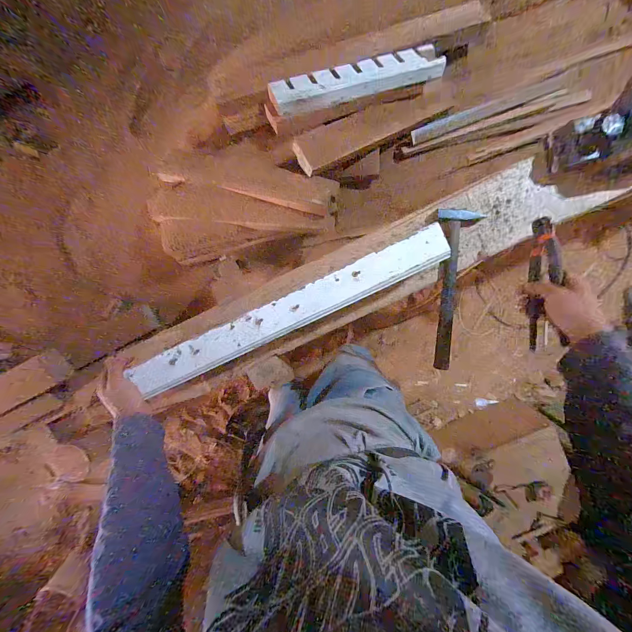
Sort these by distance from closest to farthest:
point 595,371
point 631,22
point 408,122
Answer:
point 595,371, point 408,122, point 631,22

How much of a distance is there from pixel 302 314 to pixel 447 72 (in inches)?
49.73

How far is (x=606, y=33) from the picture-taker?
115.0cm

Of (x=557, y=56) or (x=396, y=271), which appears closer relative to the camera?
(x=396, y=271)

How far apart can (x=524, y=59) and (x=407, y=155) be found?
0.67 m

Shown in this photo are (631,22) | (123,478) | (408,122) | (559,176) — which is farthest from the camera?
(631,22)

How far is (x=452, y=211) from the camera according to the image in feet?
1.72

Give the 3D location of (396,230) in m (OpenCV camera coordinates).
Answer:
(0.159, -0.168, 0.563)

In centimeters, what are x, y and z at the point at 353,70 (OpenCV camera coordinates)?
(11.9, -78.1, 90.9)

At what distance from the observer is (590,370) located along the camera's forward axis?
365mm

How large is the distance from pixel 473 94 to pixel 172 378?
1508mm

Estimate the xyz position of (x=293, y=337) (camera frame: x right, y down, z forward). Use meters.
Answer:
(-0.047, 0.045, 0.589)

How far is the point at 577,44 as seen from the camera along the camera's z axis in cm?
114.8

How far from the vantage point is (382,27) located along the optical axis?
1114mm

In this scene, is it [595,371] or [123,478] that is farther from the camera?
[123,478]

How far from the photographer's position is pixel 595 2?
110.1 centimetres

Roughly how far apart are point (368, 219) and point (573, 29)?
110.4cm

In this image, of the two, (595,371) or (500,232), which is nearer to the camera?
(595,371)

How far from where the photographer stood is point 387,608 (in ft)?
0.64

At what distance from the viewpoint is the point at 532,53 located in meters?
1.15

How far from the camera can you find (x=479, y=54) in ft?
3.75

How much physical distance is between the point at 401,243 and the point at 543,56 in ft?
4.63

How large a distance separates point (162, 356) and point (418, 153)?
1.11 meters
